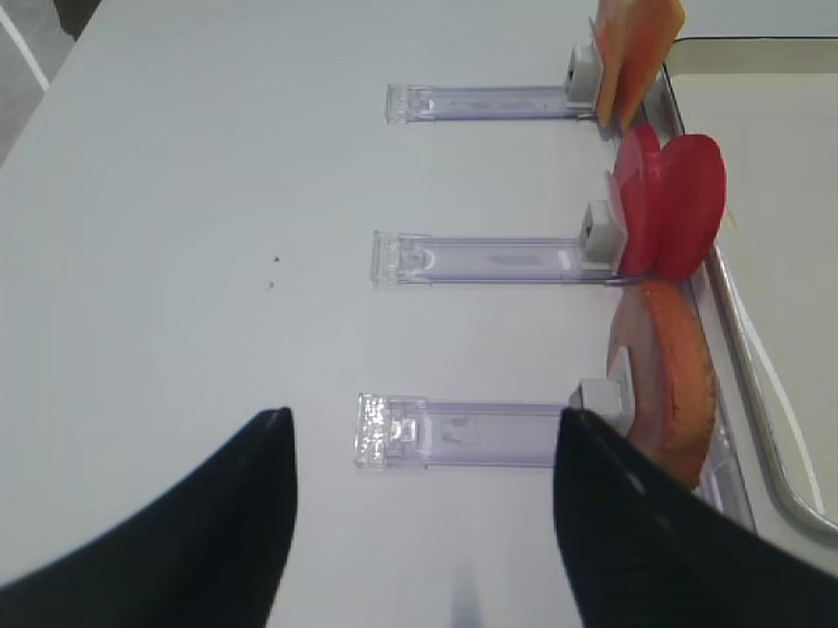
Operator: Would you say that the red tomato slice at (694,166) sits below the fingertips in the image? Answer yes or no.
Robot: No
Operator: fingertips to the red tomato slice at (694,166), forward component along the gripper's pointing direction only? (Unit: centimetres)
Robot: 22.4 cm
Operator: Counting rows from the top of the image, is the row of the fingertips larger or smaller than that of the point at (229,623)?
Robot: Smaller
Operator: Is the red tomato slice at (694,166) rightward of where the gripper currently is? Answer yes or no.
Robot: Yes
